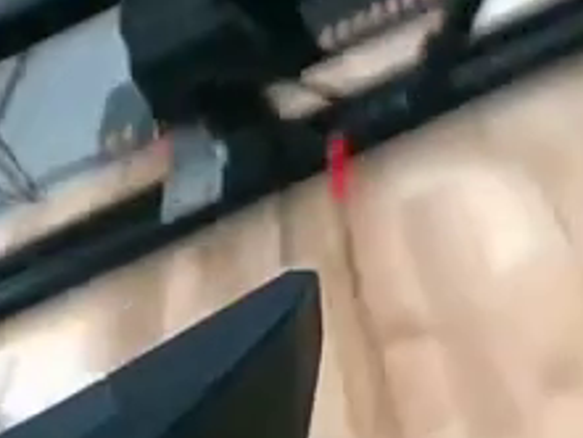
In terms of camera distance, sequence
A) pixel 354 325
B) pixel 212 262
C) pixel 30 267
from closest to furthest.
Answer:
pixel 354 325 < pixel 212 262 < pixel 30 267

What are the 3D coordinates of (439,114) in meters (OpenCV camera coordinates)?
(0.113, -0.079, 0.641)

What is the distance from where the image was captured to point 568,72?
0.607 m

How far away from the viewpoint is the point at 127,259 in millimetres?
694

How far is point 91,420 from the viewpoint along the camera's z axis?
7.3cm

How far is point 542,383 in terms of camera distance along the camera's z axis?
1.370ft

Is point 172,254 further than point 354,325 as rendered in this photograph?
Yes

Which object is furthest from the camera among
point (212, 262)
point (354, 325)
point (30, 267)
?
point (30, 267)

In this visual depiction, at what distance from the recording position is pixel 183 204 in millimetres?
676

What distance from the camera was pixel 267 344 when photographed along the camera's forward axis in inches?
3.49

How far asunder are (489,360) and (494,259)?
0.074 meters

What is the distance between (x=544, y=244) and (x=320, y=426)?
0.163 m

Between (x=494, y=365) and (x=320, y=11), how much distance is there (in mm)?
562

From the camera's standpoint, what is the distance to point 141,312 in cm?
63.5

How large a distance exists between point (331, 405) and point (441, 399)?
6.6 centimetres

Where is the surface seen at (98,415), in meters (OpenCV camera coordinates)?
(-0.015, 0.016, 0.074)

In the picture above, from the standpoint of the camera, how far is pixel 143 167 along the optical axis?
77.0 cm

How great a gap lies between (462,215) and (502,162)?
52mm

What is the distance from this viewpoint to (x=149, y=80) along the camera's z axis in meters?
0.619

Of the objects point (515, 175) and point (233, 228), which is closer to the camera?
point (515, 175)

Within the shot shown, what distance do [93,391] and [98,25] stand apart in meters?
0.891

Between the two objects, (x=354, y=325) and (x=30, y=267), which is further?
(x=30, y=267)

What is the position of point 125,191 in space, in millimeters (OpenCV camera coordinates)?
(-133, -25, 756)
